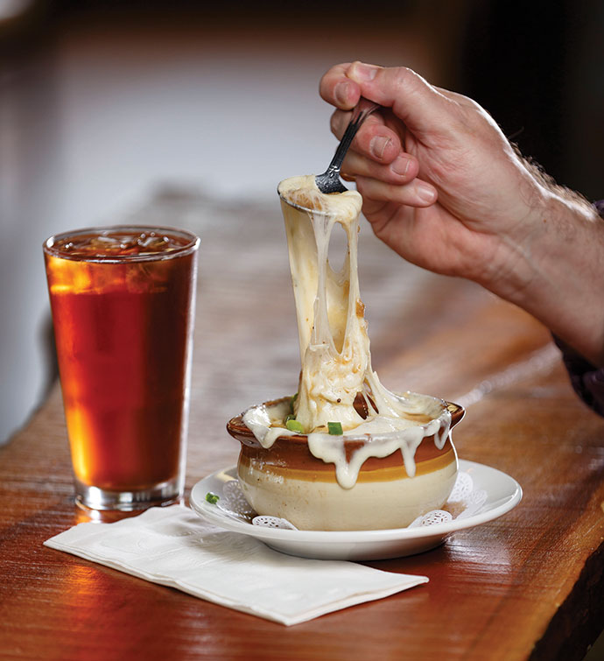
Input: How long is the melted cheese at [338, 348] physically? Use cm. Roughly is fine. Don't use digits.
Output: sixteen centimetres
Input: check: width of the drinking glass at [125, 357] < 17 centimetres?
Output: yep
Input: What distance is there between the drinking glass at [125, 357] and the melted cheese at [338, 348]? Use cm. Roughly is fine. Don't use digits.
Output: thirteen centimetres
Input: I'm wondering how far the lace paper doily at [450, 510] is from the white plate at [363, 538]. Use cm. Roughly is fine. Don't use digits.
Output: eight centimetres
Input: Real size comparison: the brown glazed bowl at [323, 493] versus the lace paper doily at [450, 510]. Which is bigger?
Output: the lace paper doily
